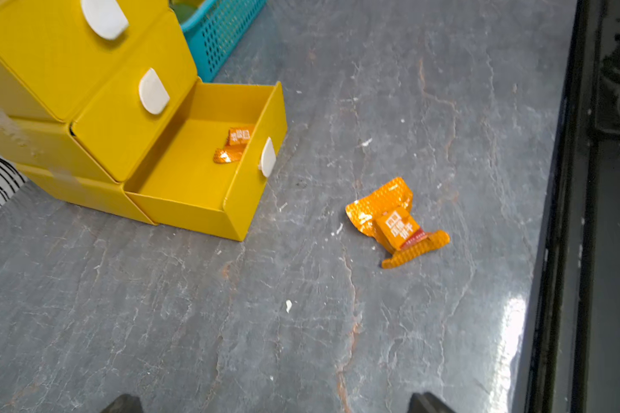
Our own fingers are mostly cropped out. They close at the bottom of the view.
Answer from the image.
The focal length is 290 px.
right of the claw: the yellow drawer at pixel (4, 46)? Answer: no
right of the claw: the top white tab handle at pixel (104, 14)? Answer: no
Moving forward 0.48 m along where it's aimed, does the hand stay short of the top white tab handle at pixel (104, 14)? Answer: no
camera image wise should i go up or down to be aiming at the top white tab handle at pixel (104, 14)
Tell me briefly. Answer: Up, in the image.
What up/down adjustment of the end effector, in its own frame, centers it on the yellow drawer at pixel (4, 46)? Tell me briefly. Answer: 0.114 m up in the tool frame.
